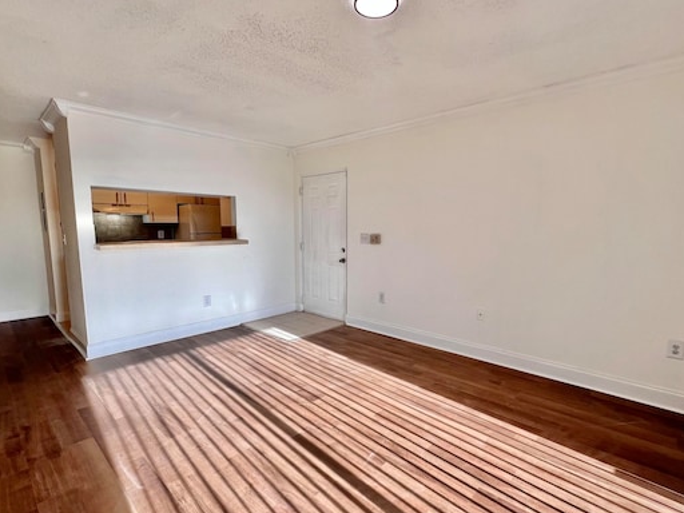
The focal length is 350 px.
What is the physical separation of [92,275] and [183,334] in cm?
114

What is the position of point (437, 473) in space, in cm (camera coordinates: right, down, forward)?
(51, 116, 183)

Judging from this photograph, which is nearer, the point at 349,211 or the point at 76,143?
the point at 76,143

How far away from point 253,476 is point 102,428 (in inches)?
46.8

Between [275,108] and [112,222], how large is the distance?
4.48 metres

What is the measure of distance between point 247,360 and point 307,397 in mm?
987

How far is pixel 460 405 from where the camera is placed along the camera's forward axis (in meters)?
2.53

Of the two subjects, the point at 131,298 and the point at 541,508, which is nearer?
the point at 541,508

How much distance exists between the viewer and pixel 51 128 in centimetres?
371

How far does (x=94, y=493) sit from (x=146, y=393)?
1071 mm

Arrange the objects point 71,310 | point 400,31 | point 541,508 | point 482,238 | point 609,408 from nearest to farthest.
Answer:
point 541,508 < point 400,31 < point 609,408 < point 482,238 < point 71,310

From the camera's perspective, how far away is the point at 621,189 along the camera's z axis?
8.37 ft

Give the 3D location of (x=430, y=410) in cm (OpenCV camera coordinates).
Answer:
(64, 110, 246)

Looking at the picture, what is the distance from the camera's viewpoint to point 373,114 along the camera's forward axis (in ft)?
11.6

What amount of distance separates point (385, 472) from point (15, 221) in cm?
570

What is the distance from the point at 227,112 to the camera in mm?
3483

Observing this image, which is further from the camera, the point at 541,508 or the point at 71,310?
the point at 71,310

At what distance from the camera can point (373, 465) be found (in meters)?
1.90

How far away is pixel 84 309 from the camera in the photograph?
3.46 m

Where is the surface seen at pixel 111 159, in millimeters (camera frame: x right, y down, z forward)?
(-2237, -935, 3514)

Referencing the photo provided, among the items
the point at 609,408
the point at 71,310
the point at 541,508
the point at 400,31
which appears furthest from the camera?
the point at 71,310

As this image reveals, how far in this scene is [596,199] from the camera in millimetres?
2662

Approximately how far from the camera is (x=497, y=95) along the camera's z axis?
3014mm
